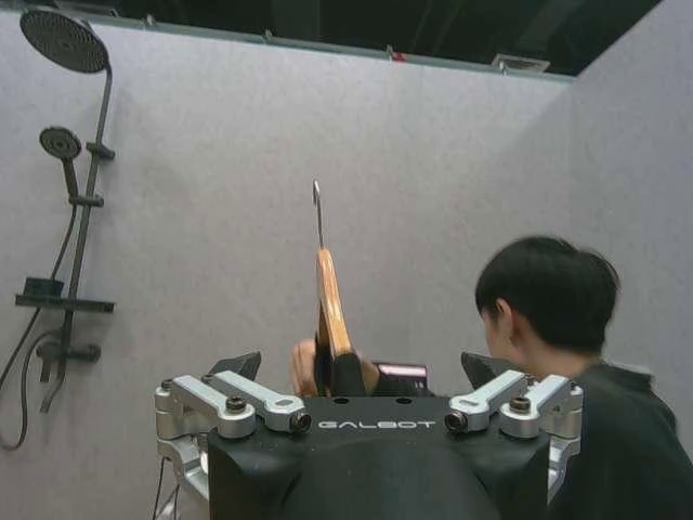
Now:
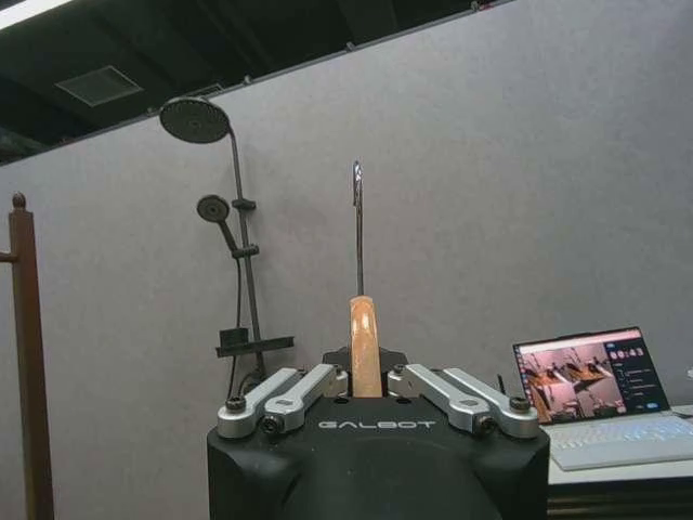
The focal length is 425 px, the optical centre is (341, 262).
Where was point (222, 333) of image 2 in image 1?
[30, 280]
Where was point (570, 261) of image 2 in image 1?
[392, 299]
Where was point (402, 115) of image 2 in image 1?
[290, 122]
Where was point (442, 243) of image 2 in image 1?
[291, 252]
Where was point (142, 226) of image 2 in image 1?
out of view
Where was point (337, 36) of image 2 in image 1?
[260, 17]
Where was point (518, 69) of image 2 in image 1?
[399, 122]
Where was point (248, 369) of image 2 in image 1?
[50, 326]
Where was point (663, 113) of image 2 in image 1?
[491, 201]
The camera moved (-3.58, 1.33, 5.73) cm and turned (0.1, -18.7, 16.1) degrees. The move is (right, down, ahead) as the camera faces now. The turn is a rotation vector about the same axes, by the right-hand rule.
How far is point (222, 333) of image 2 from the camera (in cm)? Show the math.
Match in image 1: (30, 280)
Lens distortion: small
Corrected for the turn = (30, 280) rotated by (-0.1, 18.7, -16.1) degrees = (219, 333)
Parallax in x = 219 - 222 = -3 px, too small to triangulate
Depth ≈ 157.9 cm
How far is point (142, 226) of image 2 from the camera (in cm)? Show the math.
Match in image 1: out of view, so can't triangulate
Depth ≈ 187.9 cm
